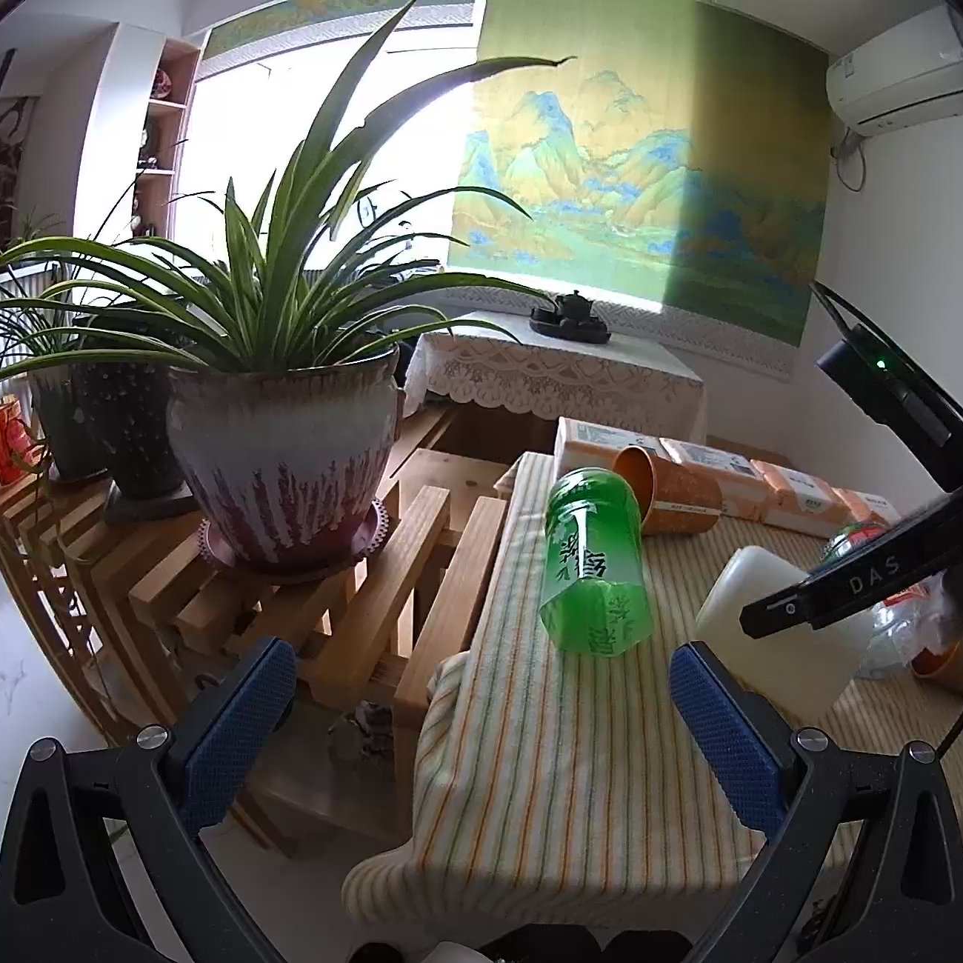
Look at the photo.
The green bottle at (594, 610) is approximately 55 mm in width.
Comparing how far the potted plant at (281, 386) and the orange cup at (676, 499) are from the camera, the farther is the orange cup.
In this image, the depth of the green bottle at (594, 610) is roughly 231 mm.
